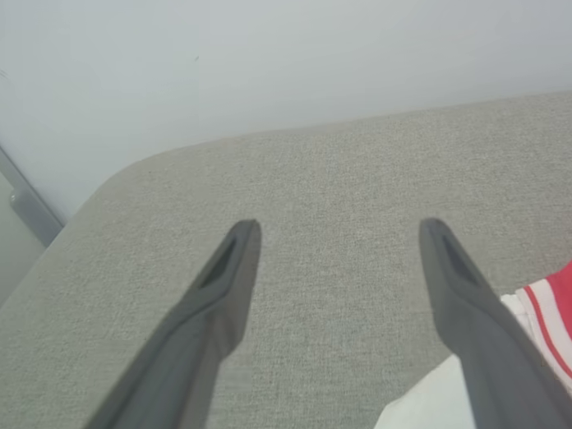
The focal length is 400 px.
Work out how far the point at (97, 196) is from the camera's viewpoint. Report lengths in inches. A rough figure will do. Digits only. 19
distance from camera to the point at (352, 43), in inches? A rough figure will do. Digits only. 21
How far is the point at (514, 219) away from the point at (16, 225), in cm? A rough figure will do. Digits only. 83
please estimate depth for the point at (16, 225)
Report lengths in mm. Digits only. 797
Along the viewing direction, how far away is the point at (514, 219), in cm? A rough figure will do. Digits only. 26
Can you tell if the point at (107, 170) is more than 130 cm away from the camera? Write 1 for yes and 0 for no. 0
